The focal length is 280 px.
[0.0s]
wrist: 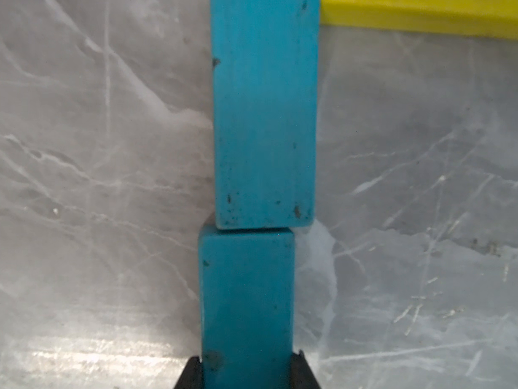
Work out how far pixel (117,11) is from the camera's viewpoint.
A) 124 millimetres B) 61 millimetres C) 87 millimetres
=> C
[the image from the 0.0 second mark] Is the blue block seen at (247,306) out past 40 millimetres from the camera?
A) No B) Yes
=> B
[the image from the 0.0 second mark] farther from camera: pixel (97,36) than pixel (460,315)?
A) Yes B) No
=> B
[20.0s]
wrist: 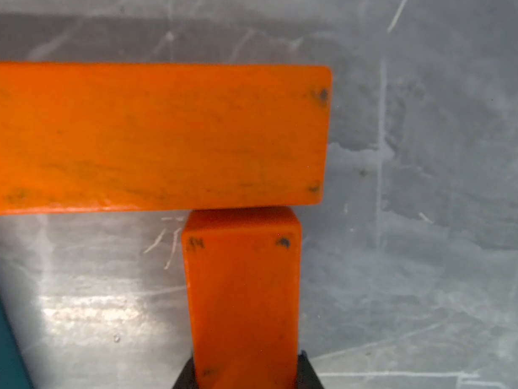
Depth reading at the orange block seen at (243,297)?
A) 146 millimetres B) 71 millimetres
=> B
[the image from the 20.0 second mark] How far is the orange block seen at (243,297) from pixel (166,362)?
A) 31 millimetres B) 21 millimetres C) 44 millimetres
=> C
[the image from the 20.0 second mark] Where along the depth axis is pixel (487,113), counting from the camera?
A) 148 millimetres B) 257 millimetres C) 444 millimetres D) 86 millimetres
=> D
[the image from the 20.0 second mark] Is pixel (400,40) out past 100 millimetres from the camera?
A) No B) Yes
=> A
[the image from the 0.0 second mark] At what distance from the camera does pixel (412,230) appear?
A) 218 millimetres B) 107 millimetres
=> B
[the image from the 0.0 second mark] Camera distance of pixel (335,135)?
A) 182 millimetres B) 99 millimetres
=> B
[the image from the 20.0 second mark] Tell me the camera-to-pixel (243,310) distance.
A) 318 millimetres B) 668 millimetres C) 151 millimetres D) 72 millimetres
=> D
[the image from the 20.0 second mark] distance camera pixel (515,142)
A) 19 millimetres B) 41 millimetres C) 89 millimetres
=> C
